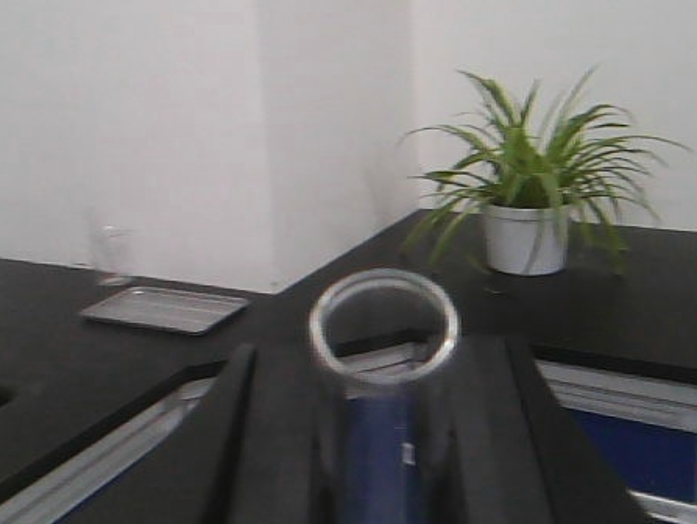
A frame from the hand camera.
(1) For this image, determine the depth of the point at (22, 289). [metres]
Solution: about 1.380 m
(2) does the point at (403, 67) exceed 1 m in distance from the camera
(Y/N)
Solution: Y
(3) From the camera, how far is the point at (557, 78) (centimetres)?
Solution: about 166.1 cm
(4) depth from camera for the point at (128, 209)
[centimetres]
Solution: about 139.9 cm
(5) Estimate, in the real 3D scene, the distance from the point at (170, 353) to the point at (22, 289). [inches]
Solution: about 17.2 in
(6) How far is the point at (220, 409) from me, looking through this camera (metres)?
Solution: about 0.097 m
